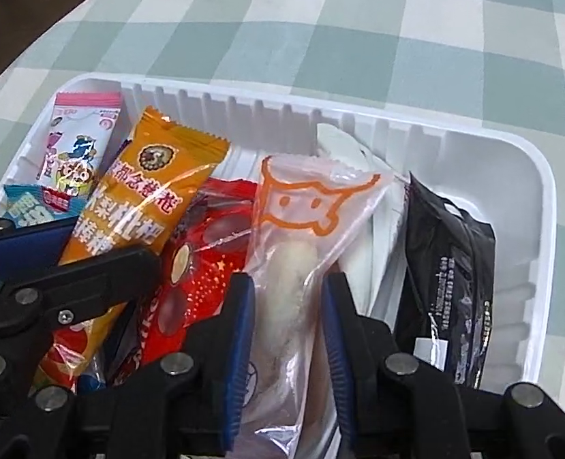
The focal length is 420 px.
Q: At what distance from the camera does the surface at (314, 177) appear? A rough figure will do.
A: around 12 cm
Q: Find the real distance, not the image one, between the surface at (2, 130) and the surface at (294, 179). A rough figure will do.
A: around 27 cm
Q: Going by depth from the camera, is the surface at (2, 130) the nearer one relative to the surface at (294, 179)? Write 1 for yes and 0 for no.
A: 0
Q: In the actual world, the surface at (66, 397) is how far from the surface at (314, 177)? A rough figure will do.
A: around 9 cm
